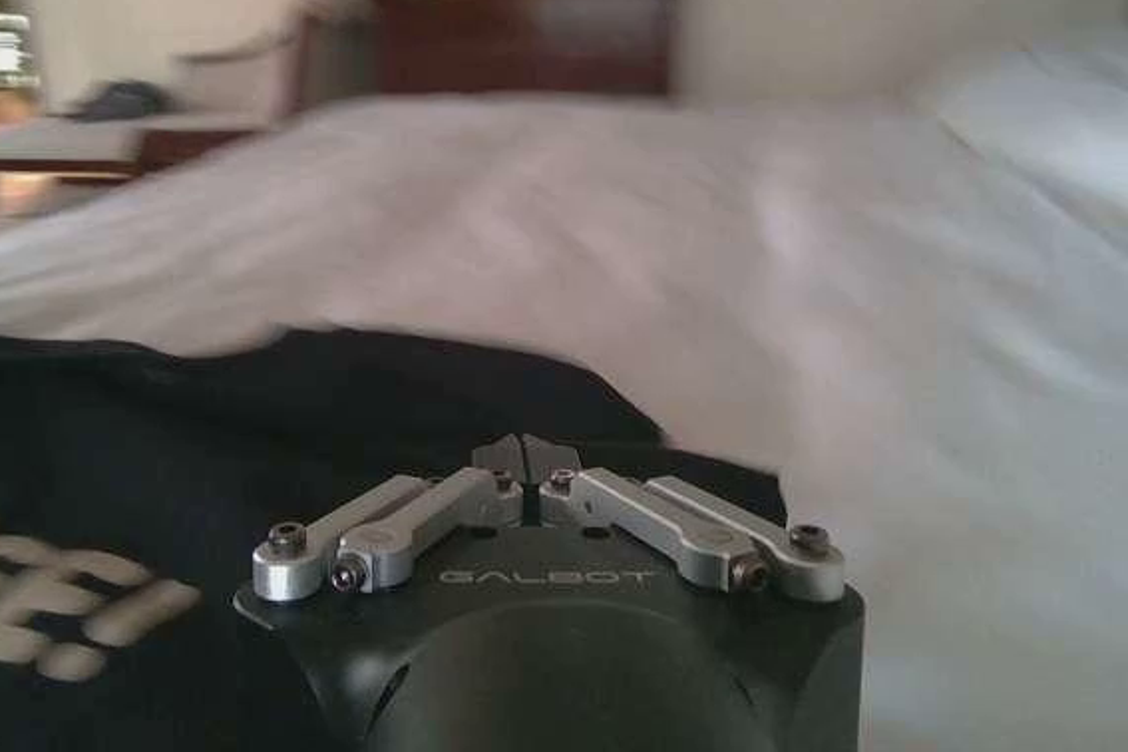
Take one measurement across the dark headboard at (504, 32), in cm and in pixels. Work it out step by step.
Actual span ~ 109.9 cm
Edge pixels: (375, 32), (673, 32)
Apparent span = 673 - 375 = 298 px
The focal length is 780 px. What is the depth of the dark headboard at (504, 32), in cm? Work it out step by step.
Distance from the camera = focal length * actual span / apparent span = 780 * 109.9 / 298 = 287.7 cm
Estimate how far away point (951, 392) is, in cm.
36.0
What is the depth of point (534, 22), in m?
2.78
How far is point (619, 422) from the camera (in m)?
0.34
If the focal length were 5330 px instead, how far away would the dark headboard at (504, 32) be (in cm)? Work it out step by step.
Distance from the camera = focal length * actual span / apparent span = 5330 * 109.9 / 298 = 1965.7 cm
